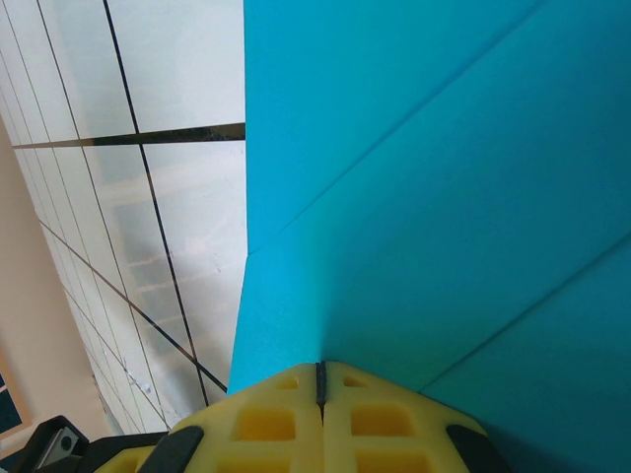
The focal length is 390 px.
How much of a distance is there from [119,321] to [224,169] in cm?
24.4

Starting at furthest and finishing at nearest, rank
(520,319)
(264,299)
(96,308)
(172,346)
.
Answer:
(96,308) > (172,346) > (264,299) > (520,319)

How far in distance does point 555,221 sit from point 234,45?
0.07 metres

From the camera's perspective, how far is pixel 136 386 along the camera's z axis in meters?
0.34

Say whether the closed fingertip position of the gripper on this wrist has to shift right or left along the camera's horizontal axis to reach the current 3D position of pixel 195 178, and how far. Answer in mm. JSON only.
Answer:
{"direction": "left", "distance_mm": 38}

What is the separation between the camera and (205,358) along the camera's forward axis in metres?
0.16

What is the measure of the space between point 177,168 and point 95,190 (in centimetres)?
13.0

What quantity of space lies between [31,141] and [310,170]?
0.41m

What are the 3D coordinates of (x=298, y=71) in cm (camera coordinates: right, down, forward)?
(-0.3, -3.0, 7.0)

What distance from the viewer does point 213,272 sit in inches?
5.10

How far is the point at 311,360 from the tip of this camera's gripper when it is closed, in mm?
6

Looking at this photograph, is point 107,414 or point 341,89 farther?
point 107,414

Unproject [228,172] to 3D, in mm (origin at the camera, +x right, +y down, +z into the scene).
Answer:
(-23, -18, 102)

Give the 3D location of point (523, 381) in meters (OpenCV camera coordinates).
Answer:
(0.030, 0.020, 0.055)

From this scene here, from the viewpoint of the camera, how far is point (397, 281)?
0.07 meters

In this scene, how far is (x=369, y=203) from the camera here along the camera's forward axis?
0.220 feet

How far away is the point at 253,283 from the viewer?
10.6 cm

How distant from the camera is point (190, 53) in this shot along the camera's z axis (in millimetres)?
98

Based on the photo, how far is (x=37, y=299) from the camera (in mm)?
588

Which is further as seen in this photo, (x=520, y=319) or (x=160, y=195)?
(x=160, y=195)

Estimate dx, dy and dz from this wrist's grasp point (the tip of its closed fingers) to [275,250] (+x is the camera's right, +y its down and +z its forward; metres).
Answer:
(-0.011, -0.032, 0.000)

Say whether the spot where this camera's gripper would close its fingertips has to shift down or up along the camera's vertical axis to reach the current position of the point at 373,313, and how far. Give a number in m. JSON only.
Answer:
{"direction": "up", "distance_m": 0.020}

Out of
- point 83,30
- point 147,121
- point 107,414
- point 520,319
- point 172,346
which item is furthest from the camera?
point 107,414

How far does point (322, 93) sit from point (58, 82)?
8.41 inches

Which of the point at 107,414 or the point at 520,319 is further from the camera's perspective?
the point at 107,414

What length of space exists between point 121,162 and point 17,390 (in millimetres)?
640

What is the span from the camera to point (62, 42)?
18.3cm
